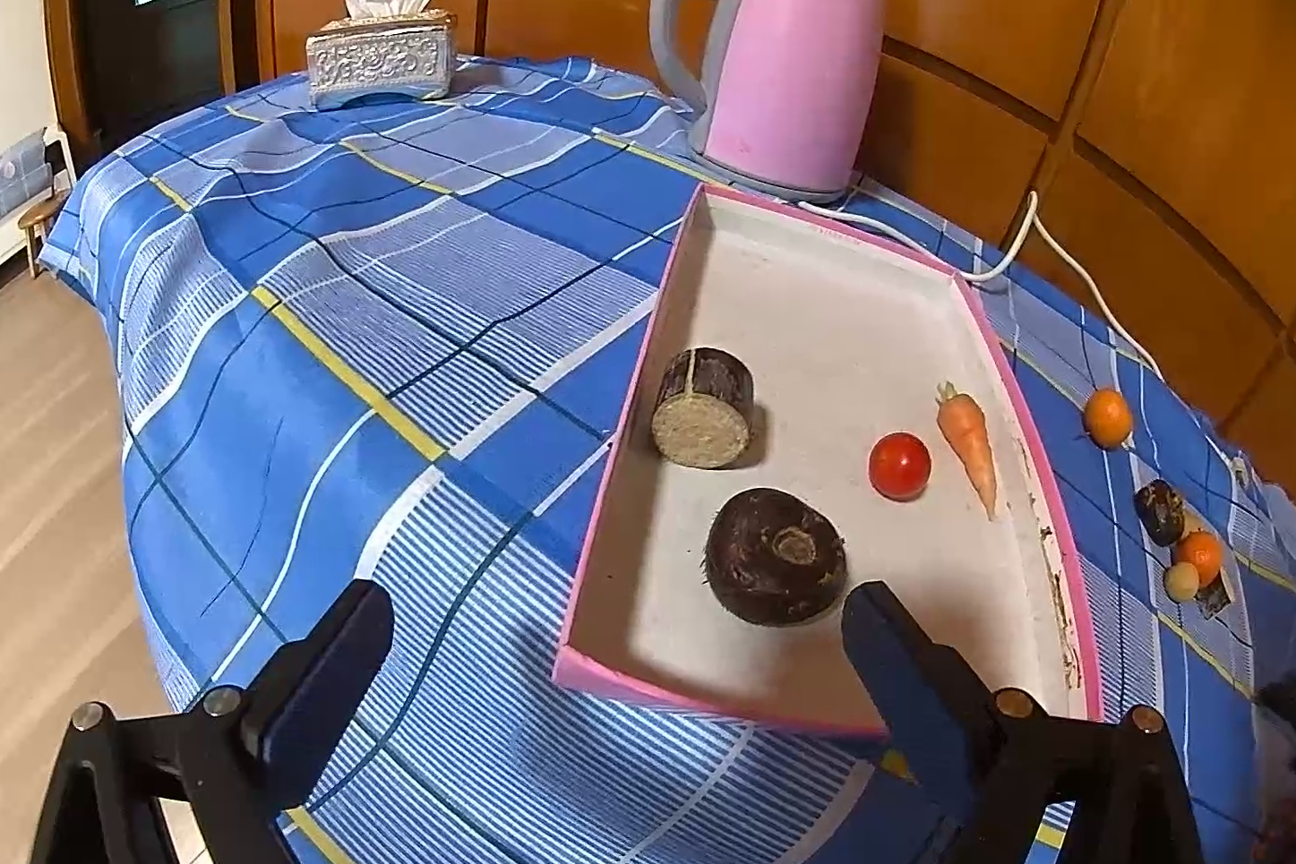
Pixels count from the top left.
<question>farther from camera: the tissue box or the blue checked cloth at x=374, y=321? Reply in plain English.</question>
<answer>The tissue box is further.</answer>
<question>How far is the pink-rimmed tray at x=846, y=326 from the cut cylinder at x=702, y=410? Reply in plain English.</question>
<answer>The distance is about 15.4 centimetres.</answer>
<question>Could you work out the distance between the red tomato at x=896, y=459 and the tissue box at x=369, y=55? Reply in plain English.</question>
<answer>My estimate is 62.6 centimetres.</answer>
<question>closest to cam between the small carrot and the cut cylinder at x=702, y=410? Reply in plain English.</question>
<answer>Pretty sure it's the cut cylinder.</answer>
<question>From this photo, how wide is the cut cylinder at x=702, y=410? Reply in plain English.</question>
<answer>The cut cylinder at x=702, y=410: about 3.4 centimetres.</answer>
<question>between the red tomato and the pink-rimmed tray which is further from camera
Reply in plain English.</question>
<answer>It would be the pink-rimmed tray.</answer>
